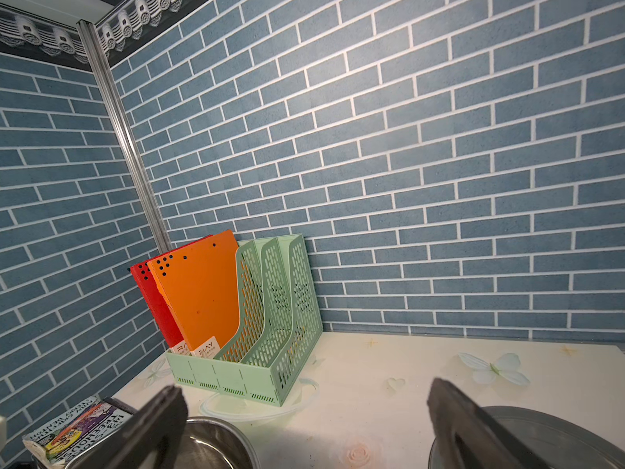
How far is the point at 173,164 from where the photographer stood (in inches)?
32.39

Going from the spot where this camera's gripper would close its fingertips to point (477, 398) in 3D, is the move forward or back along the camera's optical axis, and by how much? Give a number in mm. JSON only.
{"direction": "forward", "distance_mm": 390}

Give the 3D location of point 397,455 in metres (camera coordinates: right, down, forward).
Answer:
(0.132, 0.325, 0.413)

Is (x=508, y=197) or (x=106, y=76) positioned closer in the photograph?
(x=508, y=197)

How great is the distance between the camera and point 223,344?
673 millimetres

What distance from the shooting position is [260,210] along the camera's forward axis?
75.0 cm

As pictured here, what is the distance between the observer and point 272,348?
27.49 inches

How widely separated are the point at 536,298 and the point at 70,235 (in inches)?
44.19

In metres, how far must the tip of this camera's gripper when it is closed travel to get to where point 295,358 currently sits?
0.572

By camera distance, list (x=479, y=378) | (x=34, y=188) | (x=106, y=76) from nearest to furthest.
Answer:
(x=479, y=378)
(x=34, y=188)
(x=106, y=76)

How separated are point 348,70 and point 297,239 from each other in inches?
14.66

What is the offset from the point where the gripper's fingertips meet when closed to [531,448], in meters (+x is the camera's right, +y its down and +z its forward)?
(0.312, 0.228, 0.285)

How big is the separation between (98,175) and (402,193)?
0.858 m

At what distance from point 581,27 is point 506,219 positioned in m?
0.291

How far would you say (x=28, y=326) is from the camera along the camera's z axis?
1.942ft

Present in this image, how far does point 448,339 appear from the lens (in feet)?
2.103

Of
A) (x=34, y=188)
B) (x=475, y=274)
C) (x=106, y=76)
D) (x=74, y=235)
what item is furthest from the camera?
(x=106, y=76)

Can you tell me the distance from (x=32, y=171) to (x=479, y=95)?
1017 mm

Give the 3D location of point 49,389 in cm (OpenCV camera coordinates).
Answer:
(-65.9, 36.1, 61.1)

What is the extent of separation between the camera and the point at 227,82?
26.42 inches

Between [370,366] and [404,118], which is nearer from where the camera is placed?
[404,118]

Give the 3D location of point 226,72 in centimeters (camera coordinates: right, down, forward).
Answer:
(-21.8, -37.8, 66.4)

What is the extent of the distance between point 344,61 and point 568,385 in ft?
2.302

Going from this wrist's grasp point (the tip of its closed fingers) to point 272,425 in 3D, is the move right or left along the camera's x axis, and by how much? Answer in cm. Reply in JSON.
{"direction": "left", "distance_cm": 7.4}

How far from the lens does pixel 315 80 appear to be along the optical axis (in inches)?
23.34

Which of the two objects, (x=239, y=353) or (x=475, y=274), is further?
(x=239, y=353)

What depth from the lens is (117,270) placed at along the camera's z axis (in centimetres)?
77.6
